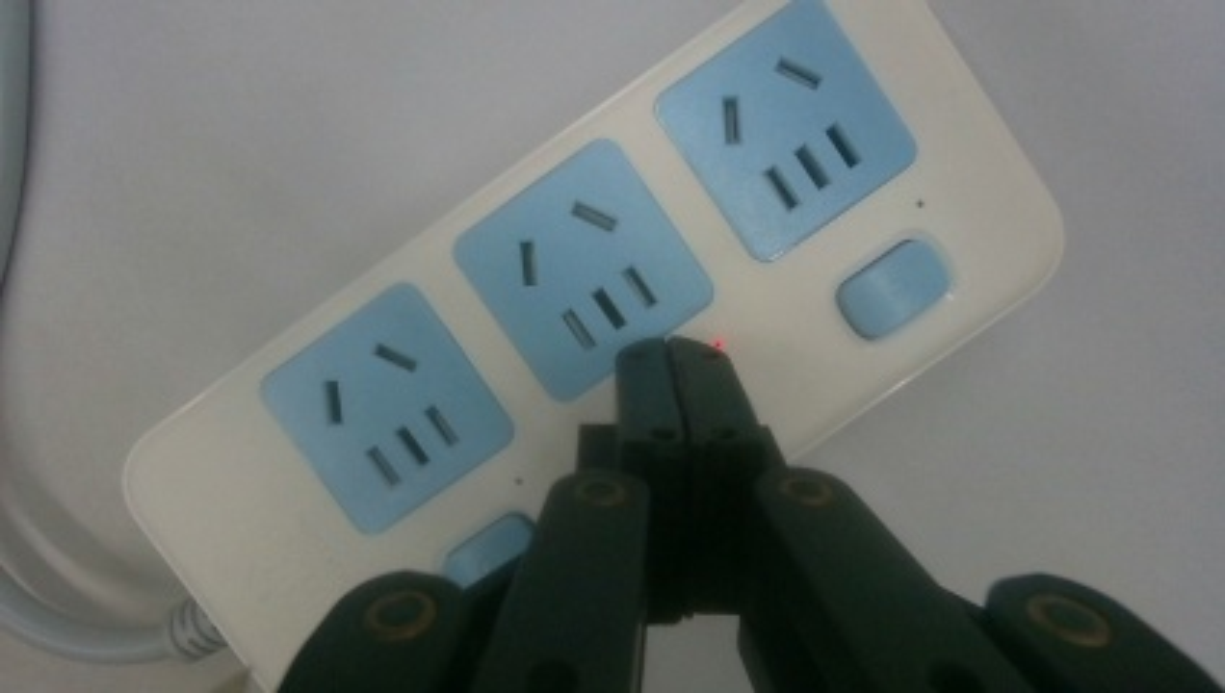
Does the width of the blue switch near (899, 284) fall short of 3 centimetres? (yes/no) yes
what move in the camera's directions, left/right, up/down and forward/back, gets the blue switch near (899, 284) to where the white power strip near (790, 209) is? 1.9 centimetres to the left; 1.3 centimetres up; 0.0 centimetres forward
